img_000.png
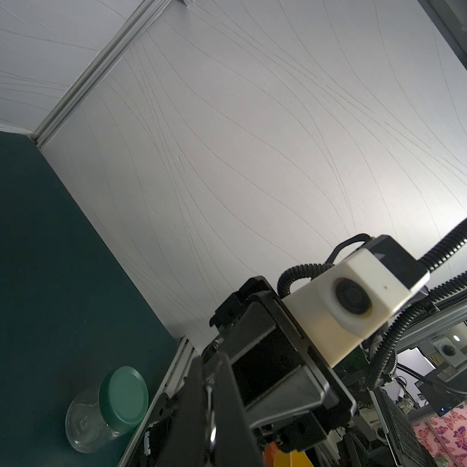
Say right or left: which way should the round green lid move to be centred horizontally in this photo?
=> Right
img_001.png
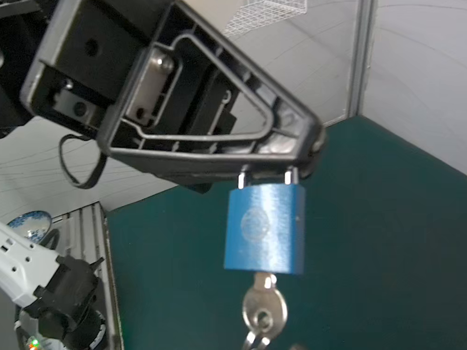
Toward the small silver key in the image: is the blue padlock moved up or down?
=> Down
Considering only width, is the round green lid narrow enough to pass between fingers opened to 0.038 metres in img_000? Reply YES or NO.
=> NO
